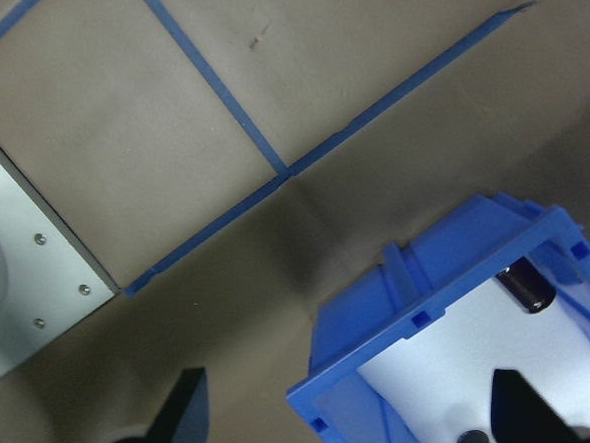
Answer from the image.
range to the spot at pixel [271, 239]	400mm.
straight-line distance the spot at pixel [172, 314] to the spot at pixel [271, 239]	115mm.
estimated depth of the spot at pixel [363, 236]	395mm.
